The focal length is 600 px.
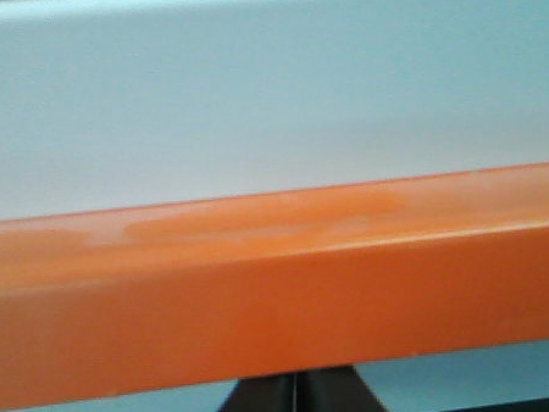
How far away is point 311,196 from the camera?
119 millimetres

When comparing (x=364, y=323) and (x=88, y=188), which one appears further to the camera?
(x=88, y=188)

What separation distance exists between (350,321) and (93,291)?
39 mm

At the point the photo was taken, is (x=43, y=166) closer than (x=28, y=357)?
No

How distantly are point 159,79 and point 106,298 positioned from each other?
40 mm

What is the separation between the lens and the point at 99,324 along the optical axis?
0.305 feet

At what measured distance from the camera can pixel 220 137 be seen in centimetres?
11.5

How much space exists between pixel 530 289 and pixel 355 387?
33 mm

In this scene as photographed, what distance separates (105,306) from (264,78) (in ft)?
0.160

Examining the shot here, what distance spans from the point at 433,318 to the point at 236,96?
0.173ft

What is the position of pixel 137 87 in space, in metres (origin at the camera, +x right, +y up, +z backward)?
(-0.025, 0.021, -0.109)

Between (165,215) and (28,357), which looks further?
(165,215)

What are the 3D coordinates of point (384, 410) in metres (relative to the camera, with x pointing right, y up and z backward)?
(0.015, -0.029, -0.084)

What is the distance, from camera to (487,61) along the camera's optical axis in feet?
0.372

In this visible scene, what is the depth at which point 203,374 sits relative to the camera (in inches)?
3.74

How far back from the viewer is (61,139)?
0.371 feet

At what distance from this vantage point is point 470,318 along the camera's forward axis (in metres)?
0.097

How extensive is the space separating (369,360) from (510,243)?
1.14 inches

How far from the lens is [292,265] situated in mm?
92

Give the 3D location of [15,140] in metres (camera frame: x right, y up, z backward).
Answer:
(-0.047, 0.012, -0.113)

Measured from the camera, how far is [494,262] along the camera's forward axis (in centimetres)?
9.4
